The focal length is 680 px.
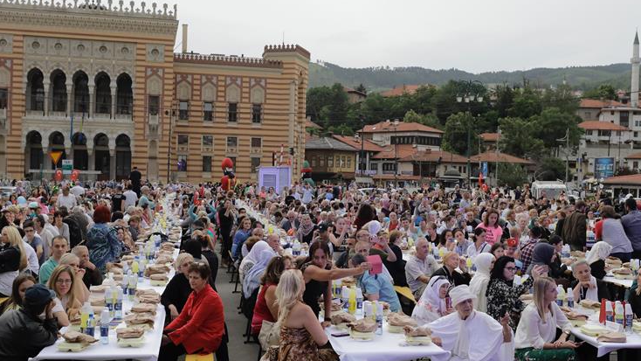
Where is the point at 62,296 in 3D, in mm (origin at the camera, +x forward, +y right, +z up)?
(7862, -3003, -1351)

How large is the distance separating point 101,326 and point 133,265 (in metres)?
3.80

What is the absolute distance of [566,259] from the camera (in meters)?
12.9

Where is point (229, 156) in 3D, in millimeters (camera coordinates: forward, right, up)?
(52096, -7048, 1889)

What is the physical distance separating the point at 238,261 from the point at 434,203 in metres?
10.2

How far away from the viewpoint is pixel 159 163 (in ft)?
162

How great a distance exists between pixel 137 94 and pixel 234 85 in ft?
24.3

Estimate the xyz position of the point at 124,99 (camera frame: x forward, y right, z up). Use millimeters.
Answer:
(50948, -14821, 6139)

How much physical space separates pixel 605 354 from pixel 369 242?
3.71 meters

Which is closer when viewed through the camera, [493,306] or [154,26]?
[493,306]

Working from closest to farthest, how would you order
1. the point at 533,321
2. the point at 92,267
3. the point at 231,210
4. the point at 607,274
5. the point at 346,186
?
the point at 533,321 < the point at 92,267 < the point at 607,274 < the point at 231,210 < the point at 346,186

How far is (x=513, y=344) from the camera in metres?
7.28

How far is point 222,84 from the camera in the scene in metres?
51.6

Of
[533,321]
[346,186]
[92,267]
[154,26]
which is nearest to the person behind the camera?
[533,321]

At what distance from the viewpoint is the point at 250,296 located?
33.2 ft

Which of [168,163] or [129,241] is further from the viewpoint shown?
[168,163]

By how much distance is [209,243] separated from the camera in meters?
12.0

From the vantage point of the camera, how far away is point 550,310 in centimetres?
778

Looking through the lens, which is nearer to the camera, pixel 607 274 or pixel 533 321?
pixel 533 321

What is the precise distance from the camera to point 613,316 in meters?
8.12

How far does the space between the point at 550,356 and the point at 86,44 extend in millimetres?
46116

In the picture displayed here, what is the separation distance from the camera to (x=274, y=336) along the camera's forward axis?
7813 mm

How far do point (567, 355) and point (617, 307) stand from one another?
103 centimetres
